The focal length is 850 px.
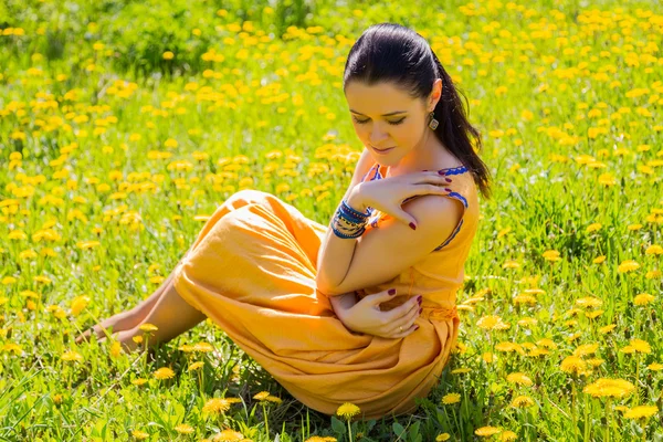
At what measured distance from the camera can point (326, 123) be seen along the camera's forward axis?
4863mm

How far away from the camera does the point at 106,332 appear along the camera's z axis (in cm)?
291

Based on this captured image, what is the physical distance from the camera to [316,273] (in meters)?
2.64

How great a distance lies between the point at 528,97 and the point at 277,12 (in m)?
2.70

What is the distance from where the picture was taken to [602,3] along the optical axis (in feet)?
20.5

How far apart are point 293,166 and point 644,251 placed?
5.26 feet

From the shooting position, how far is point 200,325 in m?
3.15

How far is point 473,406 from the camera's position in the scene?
7.82 feet

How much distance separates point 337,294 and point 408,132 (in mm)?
546

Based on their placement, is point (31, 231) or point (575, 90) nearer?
point (31, 231)

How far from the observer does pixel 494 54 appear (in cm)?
562

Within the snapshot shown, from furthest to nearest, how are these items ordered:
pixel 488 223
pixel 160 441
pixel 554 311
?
pixel 488 223, pixel 554 311, pixel 160 441

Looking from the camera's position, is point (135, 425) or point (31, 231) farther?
point (31, 231)

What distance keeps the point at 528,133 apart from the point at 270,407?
2360 mm

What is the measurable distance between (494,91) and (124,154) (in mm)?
2170

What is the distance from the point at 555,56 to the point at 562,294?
289 cm

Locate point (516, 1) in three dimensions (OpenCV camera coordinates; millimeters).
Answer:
(1439, -1706, 6625)

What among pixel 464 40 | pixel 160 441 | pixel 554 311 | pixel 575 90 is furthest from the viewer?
pixel 464 40

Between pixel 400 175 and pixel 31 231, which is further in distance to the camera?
pixel 31 231

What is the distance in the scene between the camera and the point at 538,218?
11.0 ft

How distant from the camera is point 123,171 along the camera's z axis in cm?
448

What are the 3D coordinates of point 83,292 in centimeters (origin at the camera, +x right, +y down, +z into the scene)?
(-100, 29, 343)

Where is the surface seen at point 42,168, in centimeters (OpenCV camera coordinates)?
(-155, -28, 457)
